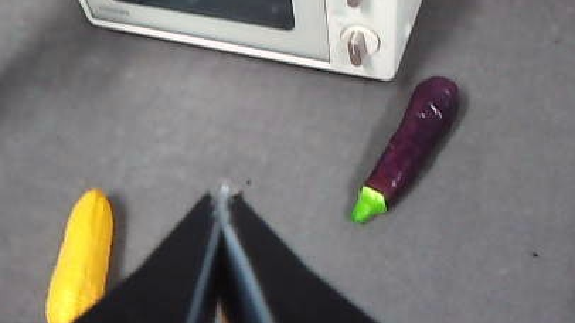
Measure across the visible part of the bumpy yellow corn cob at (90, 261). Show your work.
True span ≈ 4.3 cm
Edge pixels: (58, 255), (108, 265)
Apparent span = √((108 − 58)² + (265 − 255)²) = 51 px
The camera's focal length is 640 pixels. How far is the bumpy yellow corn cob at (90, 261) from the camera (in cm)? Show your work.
Distance from the camera = focal length × true span ÷ apparent span = 640 × 4.3 ÷ 51 = 54.0 cm
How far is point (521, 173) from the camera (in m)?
0.57
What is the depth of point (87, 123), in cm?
68.5
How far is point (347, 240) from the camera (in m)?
0.55
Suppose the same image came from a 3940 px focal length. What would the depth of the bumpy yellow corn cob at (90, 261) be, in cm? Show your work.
Distance from the camera = focal length × true span ÷ apparent span = 3940 × 4.3 ÷ 51 = 332.2 cm
